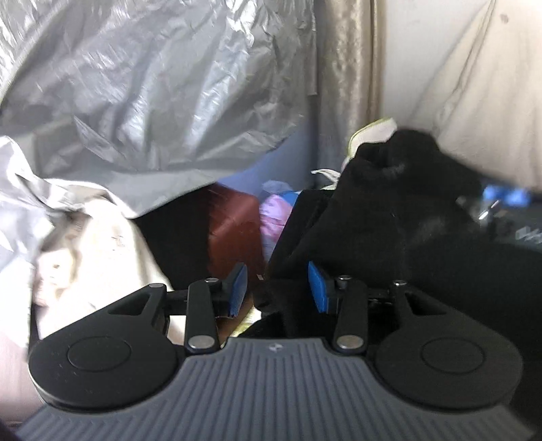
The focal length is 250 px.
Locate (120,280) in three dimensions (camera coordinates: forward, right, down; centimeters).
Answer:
(17.8, -13.0, 4.5)

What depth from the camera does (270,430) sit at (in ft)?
0.122

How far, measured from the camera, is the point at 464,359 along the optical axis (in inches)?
1.87

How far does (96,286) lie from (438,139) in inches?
35.89

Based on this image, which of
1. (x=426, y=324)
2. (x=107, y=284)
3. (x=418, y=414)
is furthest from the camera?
(x=107, y=284)

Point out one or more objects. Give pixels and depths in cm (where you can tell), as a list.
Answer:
- black garment (389, 210)
- cream cloth (94, 251): 18.3 cm
- large silver plastic bag (152, 101)

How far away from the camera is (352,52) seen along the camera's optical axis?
0.661m

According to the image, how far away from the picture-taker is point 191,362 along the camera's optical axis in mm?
55

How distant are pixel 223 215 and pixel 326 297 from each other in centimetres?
21.6

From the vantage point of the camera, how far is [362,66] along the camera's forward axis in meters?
0.684

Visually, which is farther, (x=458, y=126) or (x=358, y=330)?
(x=458, y=126)

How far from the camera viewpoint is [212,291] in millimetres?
104

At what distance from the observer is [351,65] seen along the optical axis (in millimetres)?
692

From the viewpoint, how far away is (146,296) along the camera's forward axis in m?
0.089

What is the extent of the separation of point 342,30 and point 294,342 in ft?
2.931

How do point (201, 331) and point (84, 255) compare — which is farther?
point (84, 255)

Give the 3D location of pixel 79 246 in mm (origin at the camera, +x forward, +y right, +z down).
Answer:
(185, -186, 20)
